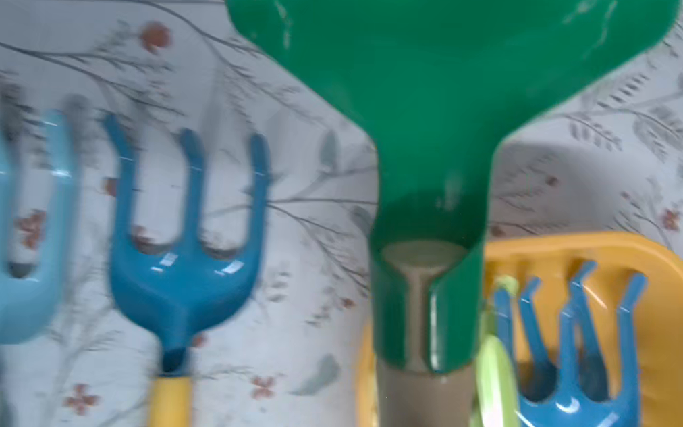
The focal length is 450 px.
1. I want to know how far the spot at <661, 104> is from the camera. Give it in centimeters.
Close to 25.3 cm.
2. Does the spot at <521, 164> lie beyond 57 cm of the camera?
no
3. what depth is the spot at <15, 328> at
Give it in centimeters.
About 23.4 cm from the camera.
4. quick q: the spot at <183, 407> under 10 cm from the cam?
no
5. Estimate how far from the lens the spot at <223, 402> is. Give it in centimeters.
It's about 23.6 cm away.
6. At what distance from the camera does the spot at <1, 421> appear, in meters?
It's about 0.235 m away.
